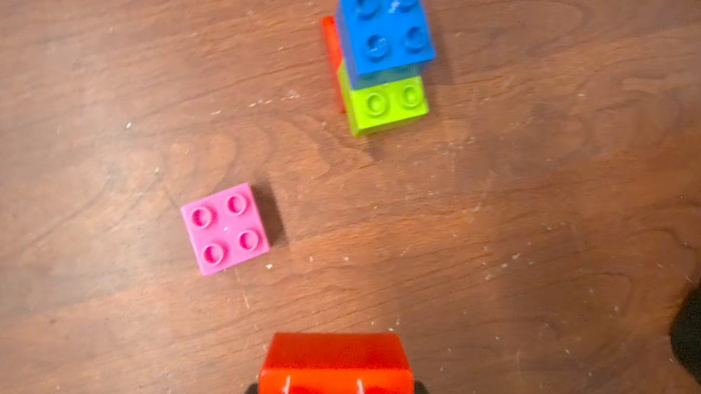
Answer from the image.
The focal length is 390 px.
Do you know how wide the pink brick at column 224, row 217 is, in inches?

Around 1.2 in, I'd say.

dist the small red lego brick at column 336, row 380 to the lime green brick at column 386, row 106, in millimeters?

roughly 113 mm

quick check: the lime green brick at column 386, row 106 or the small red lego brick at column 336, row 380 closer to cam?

I'd say the small red lego brick.

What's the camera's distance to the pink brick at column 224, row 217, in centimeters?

Roughly 17.9 cm from the viewpoint.

